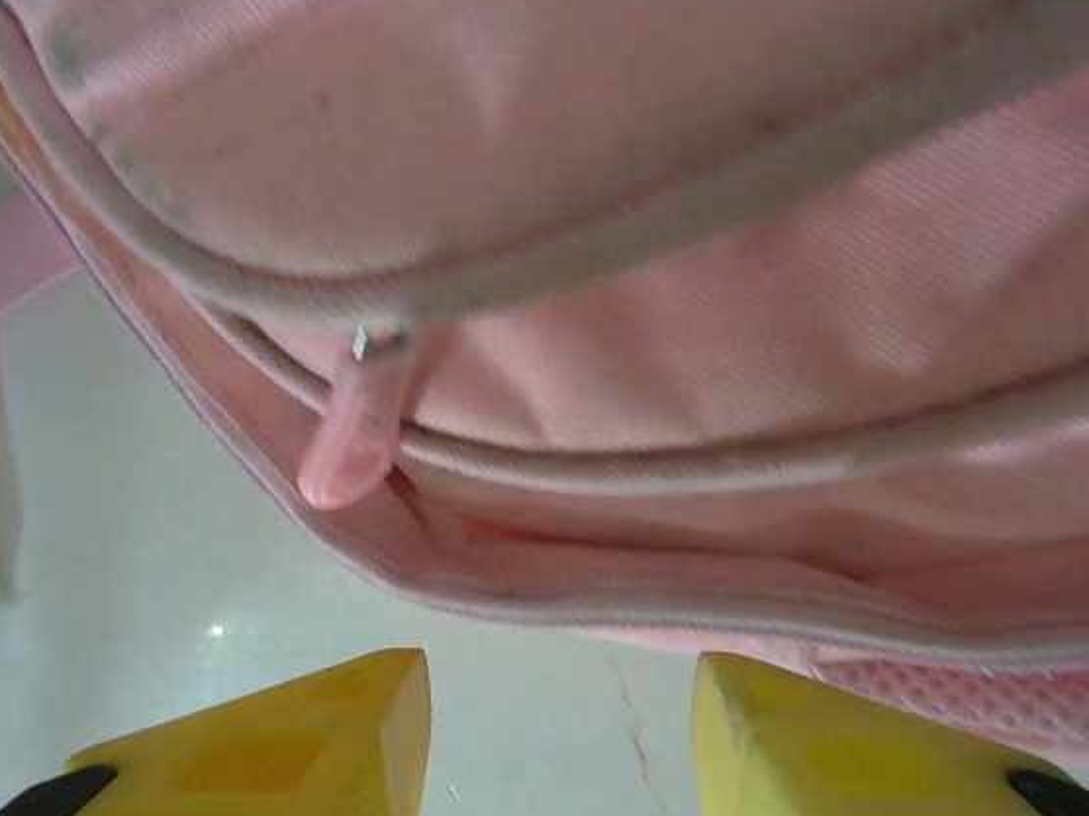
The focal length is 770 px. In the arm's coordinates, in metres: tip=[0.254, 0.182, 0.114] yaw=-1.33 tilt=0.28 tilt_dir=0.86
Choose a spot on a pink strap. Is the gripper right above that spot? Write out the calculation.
Pink strap: at (14, 253)
Where the gripper would land: (629, 455)
Offset right in the picture ≈ -0.167 m
Offset up in the picture ≈ 0.048 m
Picture right, in the arm's axes = (cos(yaw), sin(yaw)) = (cos(-1.33), sin(-1.33)) = (0.238, -0.971)
Picture up, in the arm's axes = (-sin(yaw), cos(yaw)) = (0.971, 0.238)
Move = offset right · picture right + offset up · picture up = -0.167 · (0.238, -0.971) + 0.048 · (0.971, 0.238) = (0.007, 0.174) m
Goal = tip + move = (0.254, 0.182) + (0.007, 0.174) = (0.261, 0.356) m
Distance to move = √(0.007² + 0.174²) = 0.174 m
Lined up (within 0.02 m)? 0.174 ≥ 0.02, so no
